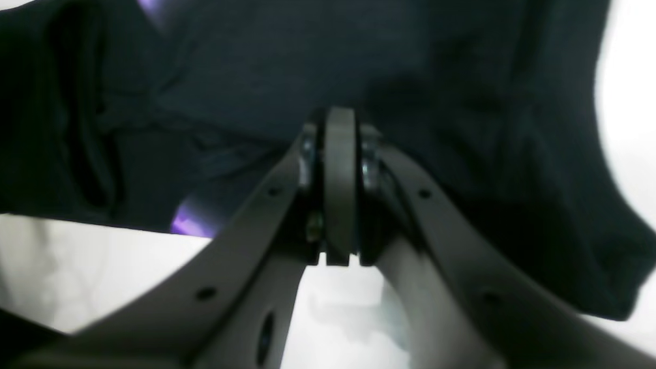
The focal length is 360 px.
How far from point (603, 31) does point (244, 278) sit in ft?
0.572

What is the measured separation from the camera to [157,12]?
238mm

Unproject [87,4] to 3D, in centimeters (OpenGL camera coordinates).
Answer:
(-17.5, 13.2, -26.3)

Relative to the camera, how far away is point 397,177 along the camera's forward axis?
8.8 cm

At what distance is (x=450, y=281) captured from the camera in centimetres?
6.1

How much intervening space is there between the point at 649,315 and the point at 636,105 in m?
0.096

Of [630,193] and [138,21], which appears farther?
[138,21]

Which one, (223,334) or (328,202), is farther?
(328,202)

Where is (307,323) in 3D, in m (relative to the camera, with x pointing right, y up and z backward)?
(-0.013, -0.090, -0.238)

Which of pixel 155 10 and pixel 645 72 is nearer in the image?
pixel 645 72

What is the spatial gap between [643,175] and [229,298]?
0.590ft

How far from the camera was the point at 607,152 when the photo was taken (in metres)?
0.147

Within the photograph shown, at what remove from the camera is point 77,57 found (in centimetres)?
27.8

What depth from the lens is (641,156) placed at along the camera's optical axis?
0.148 metres

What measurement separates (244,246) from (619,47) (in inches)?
6.89

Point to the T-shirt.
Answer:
(352,29)

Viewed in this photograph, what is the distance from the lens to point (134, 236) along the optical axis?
11.65 inches

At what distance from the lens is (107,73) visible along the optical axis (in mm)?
267
